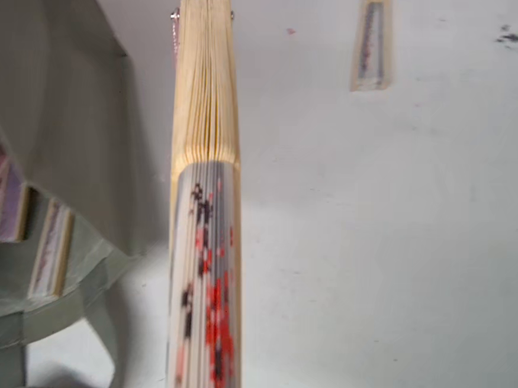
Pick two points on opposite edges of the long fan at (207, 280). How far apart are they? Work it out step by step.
Physical size ≈ 1.5 cm
Endpoints: (170, 280), (239, 280)
Size in pixels = 239 − 170 = 69 px
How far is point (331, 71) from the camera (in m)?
0.398
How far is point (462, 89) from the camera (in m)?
0.346
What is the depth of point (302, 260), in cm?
32.0
